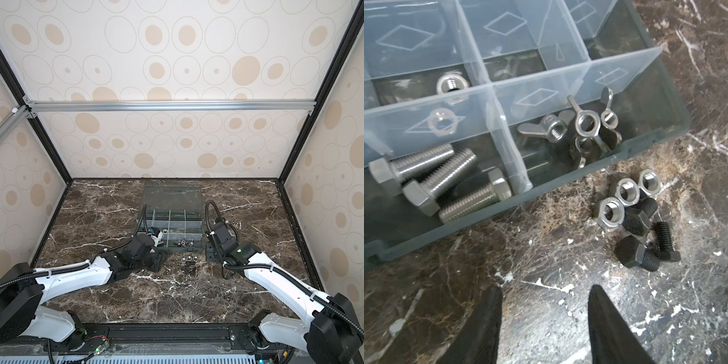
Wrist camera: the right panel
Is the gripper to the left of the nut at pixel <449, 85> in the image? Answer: Nope.
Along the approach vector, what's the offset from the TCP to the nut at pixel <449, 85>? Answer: 11.8 centimetres.
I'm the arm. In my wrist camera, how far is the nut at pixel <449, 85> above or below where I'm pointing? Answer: 7.8 centimetres up.
